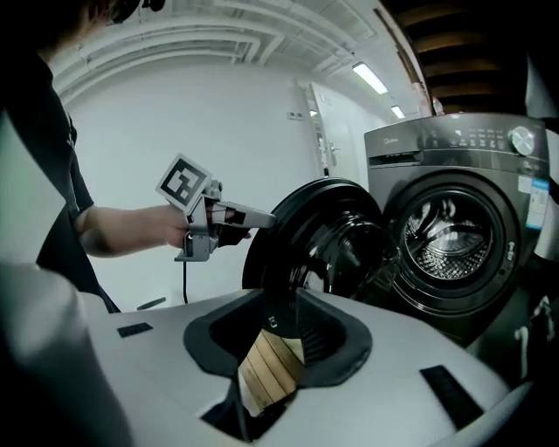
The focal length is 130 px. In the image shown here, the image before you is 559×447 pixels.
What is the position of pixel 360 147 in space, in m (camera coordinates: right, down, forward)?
(1.427, -1.385, 1.950)

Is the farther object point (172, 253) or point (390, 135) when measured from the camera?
point (172, 253)

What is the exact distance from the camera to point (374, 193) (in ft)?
1.357

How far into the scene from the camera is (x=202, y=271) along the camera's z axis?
99.9 centimetres

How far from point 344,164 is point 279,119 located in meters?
1.094

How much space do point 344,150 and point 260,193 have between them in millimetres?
1434

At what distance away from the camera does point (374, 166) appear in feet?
1.244

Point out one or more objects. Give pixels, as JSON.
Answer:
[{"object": "door", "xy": [315, 236]}, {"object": "perforated metal drum", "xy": [459, 236]}]

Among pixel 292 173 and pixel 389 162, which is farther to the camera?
pixel 292 173

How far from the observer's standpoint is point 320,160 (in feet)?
5.002

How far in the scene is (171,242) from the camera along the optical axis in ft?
0.574

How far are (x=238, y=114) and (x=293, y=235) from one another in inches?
54.43

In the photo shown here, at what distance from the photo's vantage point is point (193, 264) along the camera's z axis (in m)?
0.957

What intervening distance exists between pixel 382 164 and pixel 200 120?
1363 millimetres

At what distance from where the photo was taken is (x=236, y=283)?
117.6 cm

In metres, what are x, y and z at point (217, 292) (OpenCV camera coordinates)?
(-0.590, 0.622, 1.080)

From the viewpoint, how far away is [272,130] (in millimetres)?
1189

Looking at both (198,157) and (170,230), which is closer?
(170,230)
